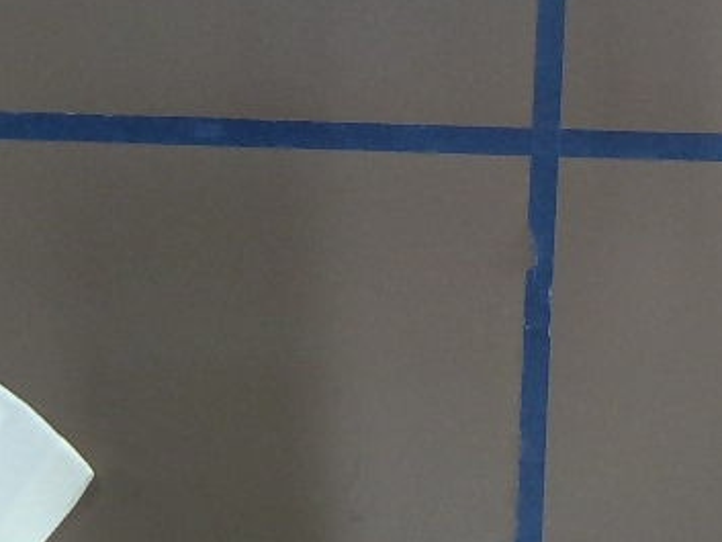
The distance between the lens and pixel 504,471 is 34.2 centimetres.
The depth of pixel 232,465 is 34.9 centimetres.
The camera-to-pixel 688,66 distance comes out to 33.3 centimetres.
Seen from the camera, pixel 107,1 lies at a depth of 34.7 centimetres.
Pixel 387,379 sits 34.4 centimetres from the camera.
